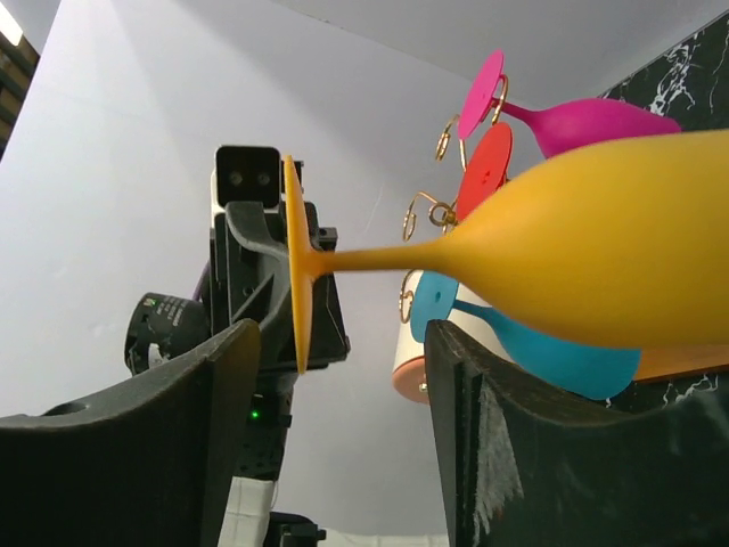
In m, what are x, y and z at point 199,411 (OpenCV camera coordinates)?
(-0.033, 0.027, 0.089)

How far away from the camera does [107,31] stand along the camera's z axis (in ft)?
2.472

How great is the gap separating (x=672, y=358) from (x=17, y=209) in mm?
945

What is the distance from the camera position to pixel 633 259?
13.7cm

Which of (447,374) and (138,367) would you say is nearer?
(447,374)

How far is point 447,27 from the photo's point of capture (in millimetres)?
782

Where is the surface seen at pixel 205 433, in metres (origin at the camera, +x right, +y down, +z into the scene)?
(-0.033, 0.032, 0.093)

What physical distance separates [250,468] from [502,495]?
32.2 centimetres

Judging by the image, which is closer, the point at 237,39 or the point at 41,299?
the point at 41,299

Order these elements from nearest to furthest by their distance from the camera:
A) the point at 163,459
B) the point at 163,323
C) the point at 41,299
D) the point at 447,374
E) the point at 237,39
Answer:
the point at 163,459 < the point at 447,374 < the point at 163,323 < the point at 41,299 < the point at 237,39

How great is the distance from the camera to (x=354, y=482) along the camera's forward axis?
79.5 centimetres

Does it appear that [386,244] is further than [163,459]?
Yes

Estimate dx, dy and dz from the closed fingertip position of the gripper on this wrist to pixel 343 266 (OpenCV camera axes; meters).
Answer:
(0.001, -0.021, 0.003)

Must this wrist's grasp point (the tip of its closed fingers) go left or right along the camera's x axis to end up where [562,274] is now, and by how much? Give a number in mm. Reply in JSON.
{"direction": "right", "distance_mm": 72}

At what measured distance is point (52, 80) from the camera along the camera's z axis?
731 mm

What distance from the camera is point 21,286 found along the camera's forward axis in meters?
0.703

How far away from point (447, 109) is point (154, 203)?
57.3cm

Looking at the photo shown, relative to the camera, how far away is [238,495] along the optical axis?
1.229ft

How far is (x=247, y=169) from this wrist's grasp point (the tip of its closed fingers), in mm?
182

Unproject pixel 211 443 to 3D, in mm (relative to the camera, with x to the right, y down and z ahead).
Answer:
(-33, 36, 96)

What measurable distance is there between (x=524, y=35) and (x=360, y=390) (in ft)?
2.217

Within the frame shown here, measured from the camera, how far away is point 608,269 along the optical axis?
0.140 metres

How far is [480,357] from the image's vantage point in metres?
0.105

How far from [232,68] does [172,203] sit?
26.5cm

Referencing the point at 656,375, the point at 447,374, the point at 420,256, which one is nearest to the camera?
the point at 447,374

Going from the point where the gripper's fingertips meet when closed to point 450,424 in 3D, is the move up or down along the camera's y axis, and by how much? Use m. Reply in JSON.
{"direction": "down", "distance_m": 0.019}

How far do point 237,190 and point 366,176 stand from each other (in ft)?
1.866
